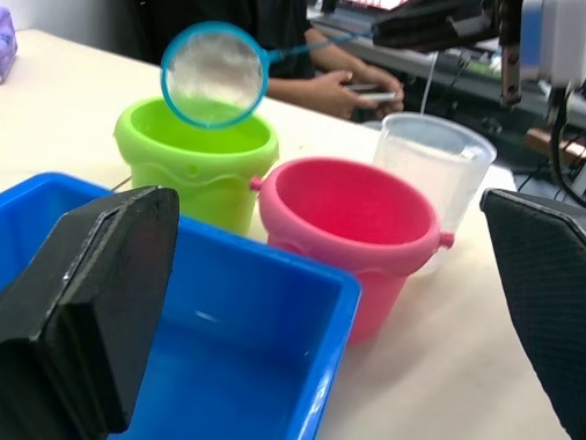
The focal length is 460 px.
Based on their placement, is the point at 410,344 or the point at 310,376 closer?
the point at 310,376

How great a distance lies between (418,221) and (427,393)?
0.10 meters

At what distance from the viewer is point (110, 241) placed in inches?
2.63

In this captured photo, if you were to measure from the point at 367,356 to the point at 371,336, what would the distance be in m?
0.01

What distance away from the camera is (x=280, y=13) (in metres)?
0.94

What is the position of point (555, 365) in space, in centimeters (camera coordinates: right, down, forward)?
(4.3, 2.4, 7.3)

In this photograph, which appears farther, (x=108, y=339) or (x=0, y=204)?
(x=0, y=204)

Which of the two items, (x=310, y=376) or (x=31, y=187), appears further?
(x=31, y=187)

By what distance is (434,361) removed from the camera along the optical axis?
0.977ft

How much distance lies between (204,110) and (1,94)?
378 millimetres

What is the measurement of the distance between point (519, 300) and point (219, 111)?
0.897 ft

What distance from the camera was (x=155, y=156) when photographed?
0.912ft

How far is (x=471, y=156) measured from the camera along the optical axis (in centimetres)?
32.0

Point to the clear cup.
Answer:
(434, 162)

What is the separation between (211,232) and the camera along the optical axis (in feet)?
0.79

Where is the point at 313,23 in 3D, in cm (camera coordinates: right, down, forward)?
(4.9, -47.9, 111.1)

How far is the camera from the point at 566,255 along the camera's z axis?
69mm

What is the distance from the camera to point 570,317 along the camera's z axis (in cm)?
6.9
